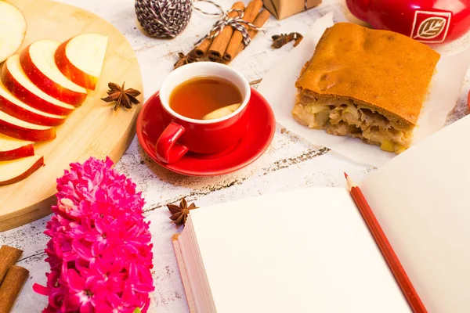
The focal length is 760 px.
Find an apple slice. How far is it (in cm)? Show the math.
Location: (49, 73)
Endpoints: (27, 46), (77, 106)
Apparent size = sqrt((77 - 27)^2 + (106 - 46)^2) = 78 px
Real size: about 6.8 cm
Distance = focal length * real size / apparent size = 760 * 6.8 / 78 = 66.3 cm
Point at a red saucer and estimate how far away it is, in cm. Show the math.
Location: (218, 160)
Endpoints: (139, 142), (271, 138)
Apparent size = sqrt((271 - 139)^2 + (142 - 138)^2) = 132 px
Real size: about 11.3 cm
Distance = focal length * real size / apparent size = 760 * 11.3 / 132 = 65.1 cm
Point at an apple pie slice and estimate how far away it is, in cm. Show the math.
Location: (366, 85)
Endpoints: (298, 90), (430, 80)
Apparent size = sqrt((430 - 298)^2 + (90 - 80)^2) = 132 px
Real size: about 11.6 cm
Distance = focal length * real size / apparent size = 760 * 11.6 / 132 = 66.8 cm
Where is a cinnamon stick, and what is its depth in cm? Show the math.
Location: (253, 31)
Endpoints: (226, 63), (267, 11)
Apparent size = sqrt((267 - 226)^2 + (63 - 11)^2) = 66 px
Real size: about 6.9 cm
Distance = focal length * real size / apparent size = 760 * 6.9 / 66 = 79.5 cm
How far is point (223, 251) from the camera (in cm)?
54.8
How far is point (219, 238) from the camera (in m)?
0.554
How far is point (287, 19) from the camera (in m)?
0.801
